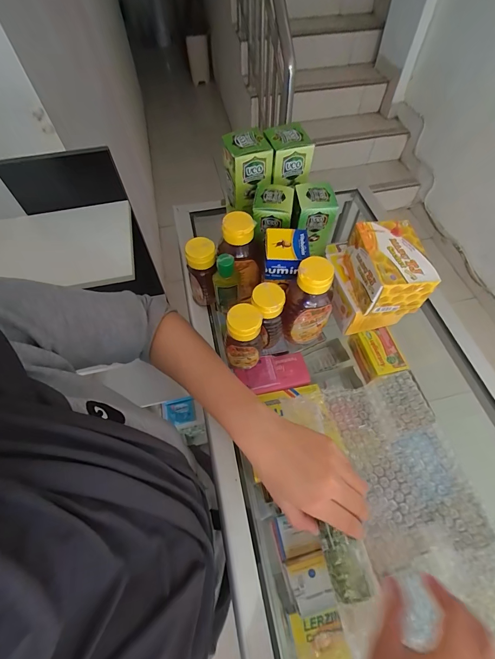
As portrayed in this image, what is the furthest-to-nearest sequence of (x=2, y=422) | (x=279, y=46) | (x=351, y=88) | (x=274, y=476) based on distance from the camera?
(x=351, y=88)
(x=279, y=46)
(x=274, y=476)
(x=2, y=422)

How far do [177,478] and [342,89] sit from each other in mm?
2292

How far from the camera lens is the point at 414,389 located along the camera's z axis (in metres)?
0.407

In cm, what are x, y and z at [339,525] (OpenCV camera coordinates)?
(8.2, 17.5, 27.9)

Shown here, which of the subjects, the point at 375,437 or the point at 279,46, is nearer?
the point at 375,437

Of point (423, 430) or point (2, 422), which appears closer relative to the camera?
point (2, 422)

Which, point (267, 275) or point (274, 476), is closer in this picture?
point (274, 476)

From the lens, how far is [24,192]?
0.469 metres

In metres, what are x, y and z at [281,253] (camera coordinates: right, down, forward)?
(0.042, -0.093, 0.382)

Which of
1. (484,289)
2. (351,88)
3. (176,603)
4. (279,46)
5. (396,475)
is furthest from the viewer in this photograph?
(351,88)

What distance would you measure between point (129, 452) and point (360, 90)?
2327mm

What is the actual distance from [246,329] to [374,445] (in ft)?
0.675

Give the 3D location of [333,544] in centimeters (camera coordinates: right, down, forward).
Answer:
(8.1, 20.2, 29.4)

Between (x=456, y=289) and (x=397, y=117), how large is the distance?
44.50 inches

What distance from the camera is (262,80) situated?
166.1 cm

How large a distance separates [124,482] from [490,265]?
6.631 feet

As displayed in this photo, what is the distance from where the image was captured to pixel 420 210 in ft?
6.366

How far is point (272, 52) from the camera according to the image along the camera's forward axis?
1472 mm

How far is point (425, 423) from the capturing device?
1.262ft

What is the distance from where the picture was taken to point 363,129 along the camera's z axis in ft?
6.214

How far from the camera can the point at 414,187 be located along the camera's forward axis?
1.904m

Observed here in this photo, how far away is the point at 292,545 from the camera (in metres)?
0.461

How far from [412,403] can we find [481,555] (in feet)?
0.520
